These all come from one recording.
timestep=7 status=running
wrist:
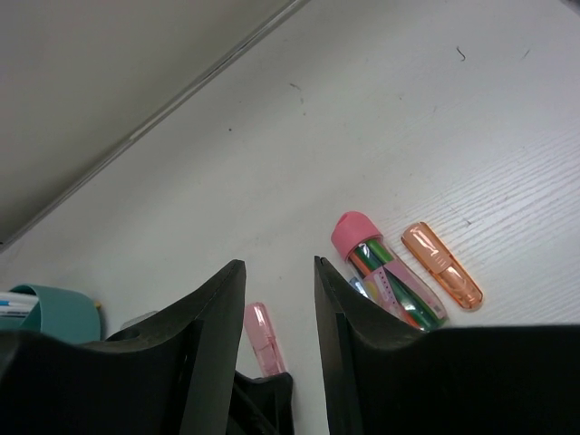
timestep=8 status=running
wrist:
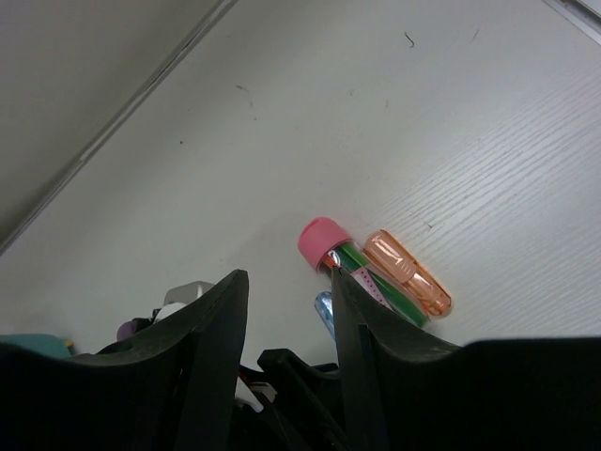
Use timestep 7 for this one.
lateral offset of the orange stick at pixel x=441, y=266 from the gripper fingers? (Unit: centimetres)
13.2 cm to the right, approximately.
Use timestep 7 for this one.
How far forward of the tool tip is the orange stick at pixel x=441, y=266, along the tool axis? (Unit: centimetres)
Approx. 8.1 cm.
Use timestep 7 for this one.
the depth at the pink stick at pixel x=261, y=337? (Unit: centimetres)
That's 36.8 cm.
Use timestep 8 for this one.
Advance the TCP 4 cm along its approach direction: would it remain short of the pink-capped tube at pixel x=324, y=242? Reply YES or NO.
YES
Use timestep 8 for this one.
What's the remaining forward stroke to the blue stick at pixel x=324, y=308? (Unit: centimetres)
Close to 7.3 cm.
